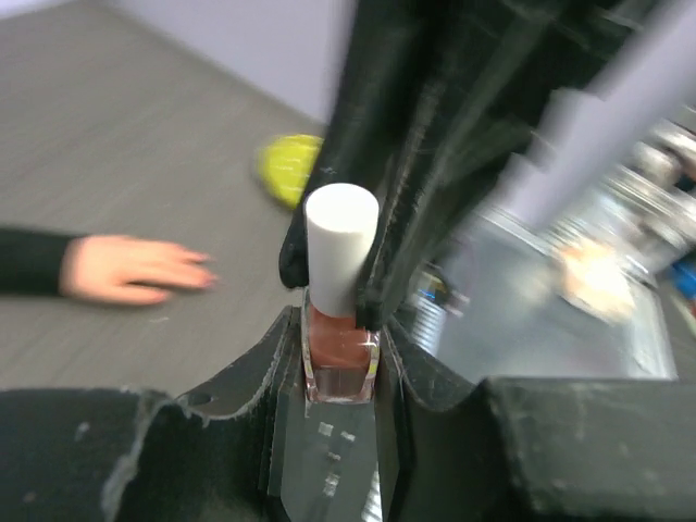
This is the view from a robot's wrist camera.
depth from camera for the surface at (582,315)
It's roughly 77.6 cm from the lens.
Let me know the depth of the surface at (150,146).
Depth: 62.3 cm.
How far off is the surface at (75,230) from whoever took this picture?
The camera is 49.7 cm from the surface at (75,230).
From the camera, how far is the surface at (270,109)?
I'd estimate 79.4 cm.
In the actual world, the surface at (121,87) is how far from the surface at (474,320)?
They're about 66.9 cm apart.
